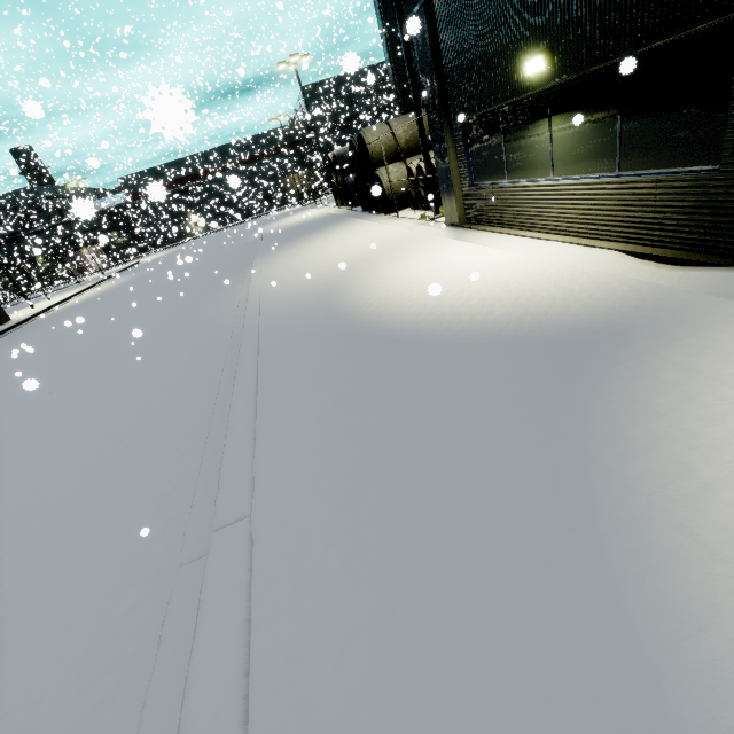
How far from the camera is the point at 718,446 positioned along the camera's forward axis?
2.37m

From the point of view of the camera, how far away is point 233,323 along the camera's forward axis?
921cm

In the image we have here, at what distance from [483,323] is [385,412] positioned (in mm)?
1967

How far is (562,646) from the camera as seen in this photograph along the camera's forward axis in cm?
173

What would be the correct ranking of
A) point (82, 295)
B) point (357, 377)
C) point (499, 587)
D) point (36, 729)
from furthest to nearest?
point (82, 295) → point (357, 377) → point (36, 729) → point (499, 587)

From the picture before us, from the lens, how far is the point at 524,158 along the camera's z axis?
765 cm

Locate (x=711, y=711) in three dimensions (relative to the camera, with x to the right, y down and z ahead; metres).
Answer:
(1.34, 1.34, 1.43)

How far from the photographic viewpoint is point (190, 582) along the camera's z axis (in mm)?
2863

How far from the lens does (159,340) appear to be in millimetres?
9961

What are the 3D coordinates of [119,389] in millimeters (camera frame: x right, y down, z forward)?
(-5030, 455, 7469)

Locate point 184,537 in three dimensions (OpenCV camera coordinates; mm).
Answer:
(-1650, 1536, 3311)

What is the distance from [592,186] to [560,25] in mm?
2425

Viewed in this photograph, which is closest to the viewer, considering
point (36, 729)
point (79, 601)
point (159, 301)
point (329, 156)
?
point (36, 729)

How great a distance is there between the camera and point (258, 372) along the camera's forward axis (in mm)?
5508

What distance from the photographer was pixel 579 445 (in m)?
2.69

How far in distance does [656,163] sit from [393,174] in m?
13.0

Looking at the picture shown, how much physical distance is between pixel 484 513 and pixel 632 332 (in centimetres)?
261

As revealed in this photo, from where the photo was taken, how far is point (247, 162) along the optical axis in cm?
5966

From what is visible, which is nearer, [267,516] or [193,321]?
[267,516]

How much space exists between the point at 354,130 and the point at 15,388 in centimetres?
6566

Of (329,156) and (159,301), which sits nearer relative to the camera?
(159,301)

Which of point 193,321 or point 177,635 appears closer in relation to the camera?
point 177,635

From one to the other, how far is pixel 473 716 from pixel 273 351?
5.19 metres
